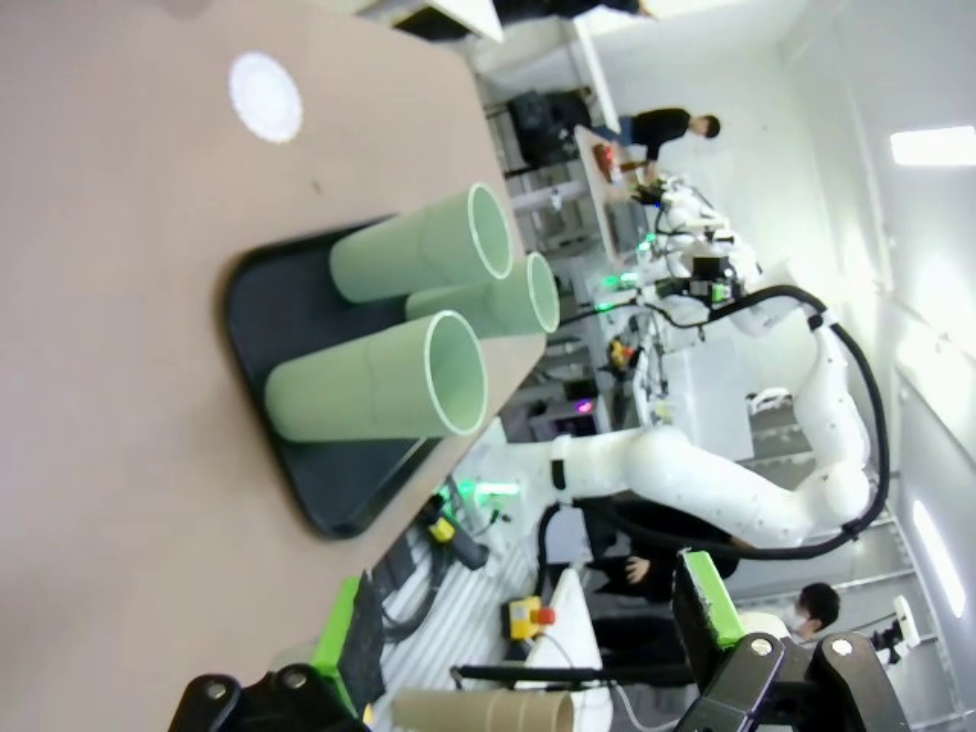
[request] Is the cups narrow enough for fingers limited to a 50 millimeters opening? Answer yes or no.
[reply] No
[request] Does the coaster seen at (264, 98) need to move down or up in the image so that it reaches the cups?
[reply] down
